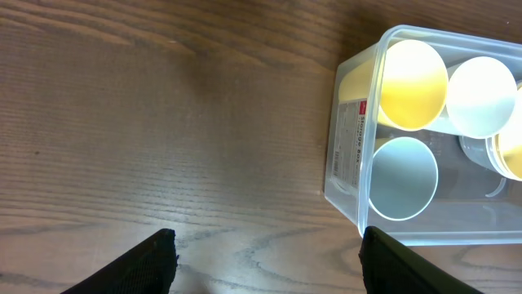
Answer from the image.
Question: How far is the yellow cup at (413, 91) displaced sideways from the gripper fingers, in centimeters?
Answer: right 13.9 centimeters

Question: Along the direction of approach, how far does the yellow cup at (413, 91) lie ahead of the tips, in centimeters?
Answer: 17.6 centimeters

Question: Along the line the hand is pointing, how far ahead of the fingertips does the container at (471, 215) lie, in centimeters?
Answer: 20.4 centimeters

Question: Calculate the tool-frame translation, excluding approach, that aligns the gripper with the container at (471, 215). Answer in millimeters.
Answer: right 271 millimeters / down 154 millimeters

